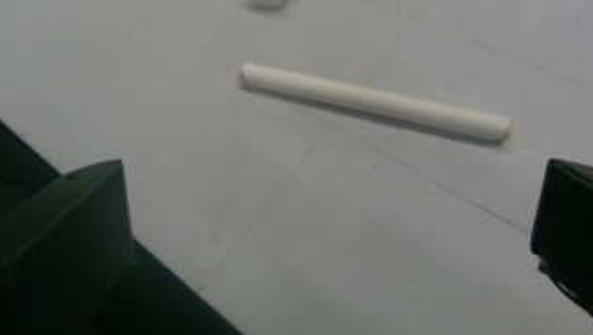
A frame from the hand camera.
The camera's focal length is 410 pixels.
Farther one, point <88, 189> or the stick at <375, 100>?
the stick at <375, 100>

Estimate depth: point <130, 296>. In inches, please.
7.6 in

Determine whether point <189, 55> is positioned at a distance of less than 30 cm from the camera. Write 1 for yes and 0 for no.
1

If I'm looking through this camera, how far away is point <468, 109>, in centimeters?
20.6 cm

